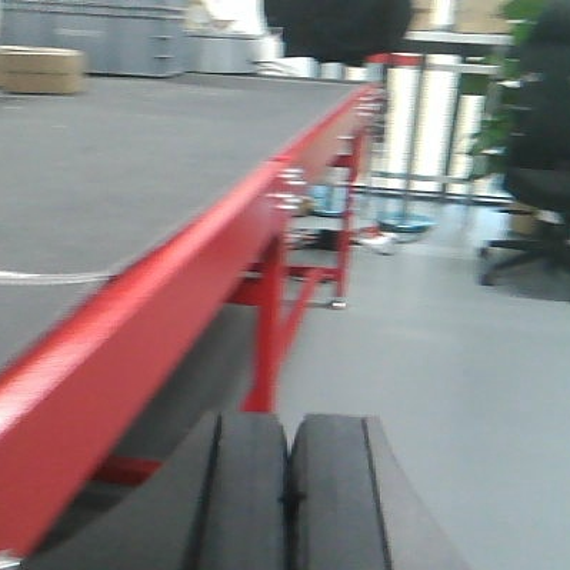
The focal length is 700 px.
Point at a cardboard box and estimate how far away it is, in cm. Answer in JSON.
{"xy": [32, 70], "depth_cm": 157.9}
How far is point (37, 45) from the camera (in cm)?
208.7
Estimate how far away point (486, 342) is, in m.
2.387
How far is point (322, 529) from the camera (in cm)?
9.0
